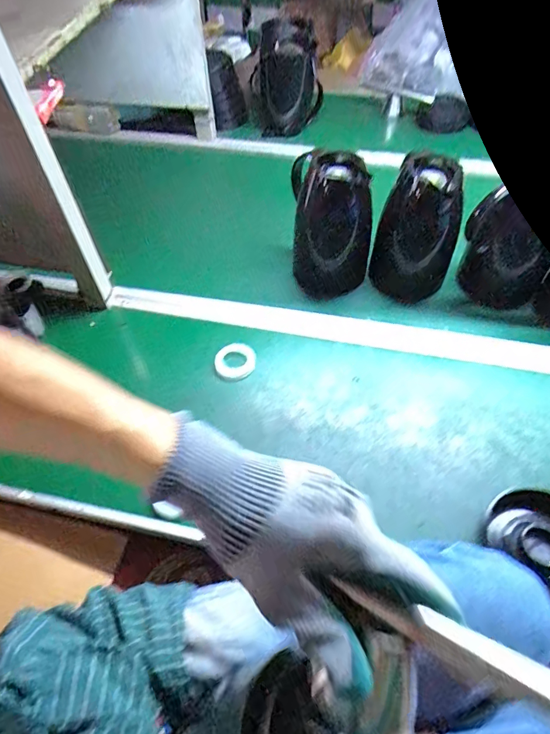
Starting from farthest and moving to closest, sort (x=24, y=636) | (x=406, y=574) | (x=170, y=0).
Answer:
(x=170, y=0) > (x=24, y=636) > (x=406, y=574)

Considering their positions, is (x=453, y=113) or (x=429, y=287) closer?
(x=429, y=287)

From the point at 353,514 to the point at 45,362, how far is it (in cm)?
19.3

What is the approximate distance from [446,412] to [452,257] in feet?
0.87

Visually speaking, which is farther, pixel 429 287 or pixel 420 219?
pixel 429 287

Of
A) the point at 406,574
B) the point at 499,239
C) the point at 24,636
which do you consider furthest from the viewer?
the point at 499,239

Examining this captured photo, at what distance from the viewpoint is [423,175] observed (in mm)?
634

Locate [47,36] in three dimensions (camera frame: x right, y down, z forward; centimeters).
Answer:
(-35.4, -51.4, 68.1)

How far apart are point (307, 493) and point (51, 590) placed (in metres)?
0.46

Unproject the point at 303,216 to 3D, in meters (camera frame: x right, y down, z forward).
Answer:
(0.045, -0.242, 0.701)

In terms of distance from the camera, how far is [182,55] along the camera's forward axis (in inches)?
42.61

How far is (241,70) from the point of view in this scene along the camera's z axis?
5.360 feet

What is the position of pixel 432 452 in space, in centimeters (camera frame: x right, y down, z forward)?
(20.4, 11.1, 56.7)

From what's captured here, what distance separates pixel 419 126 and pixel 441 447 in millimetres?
948

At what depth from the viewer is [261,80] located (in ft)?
3.36

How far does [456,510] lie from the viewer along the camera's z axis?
525 millimetres

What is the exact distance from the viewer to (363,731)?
235 mm

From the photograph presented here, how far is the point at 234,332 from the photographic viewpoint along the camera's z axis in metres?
0.69

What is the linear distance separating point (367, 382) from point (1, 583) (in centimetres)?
53.8

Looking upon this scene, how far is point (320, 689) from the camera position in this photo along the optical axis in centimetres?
25.1

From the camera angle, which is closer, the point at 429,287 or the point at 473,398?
the point at 473,398

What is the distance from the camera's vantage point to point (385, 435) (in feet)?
1.91

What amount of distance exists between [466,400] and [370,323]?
190 millimetres
